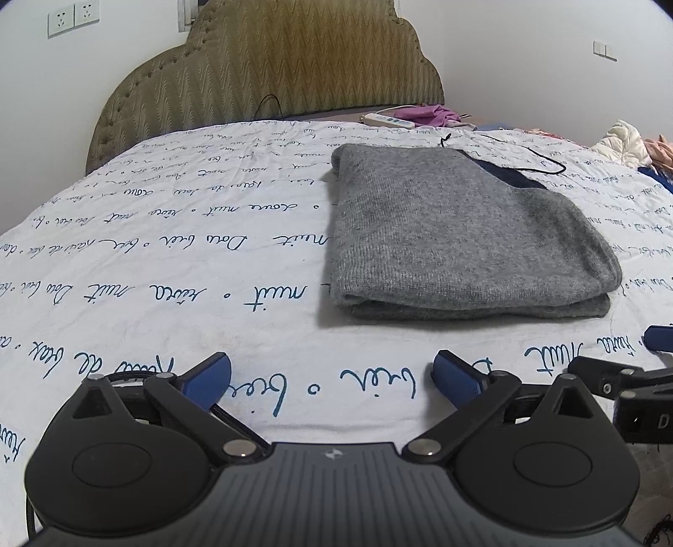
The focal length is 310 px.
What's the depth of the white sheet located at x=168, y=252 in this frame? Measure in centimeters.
22.8 cm
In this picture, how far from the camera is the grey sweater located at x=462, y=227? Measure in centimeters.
20.5 cm
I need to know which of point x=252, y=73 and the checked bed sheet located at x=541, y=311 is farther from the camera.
not in view
